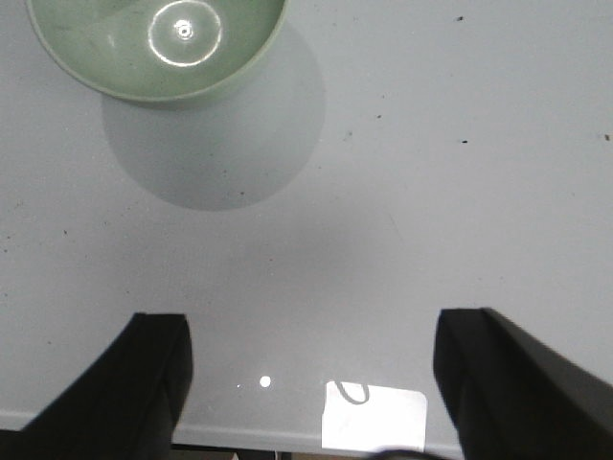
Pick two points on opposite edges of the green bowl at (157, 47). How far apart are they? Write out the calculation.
Actual size ~ 10.8 cm
Edges: (48, 51), (265, 51)
Apparent size = 265 - 48 = 217 px
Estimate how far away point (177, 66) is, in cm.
29.9
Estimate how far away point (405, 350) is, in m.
0.276
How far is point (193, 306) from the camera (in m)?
0.276
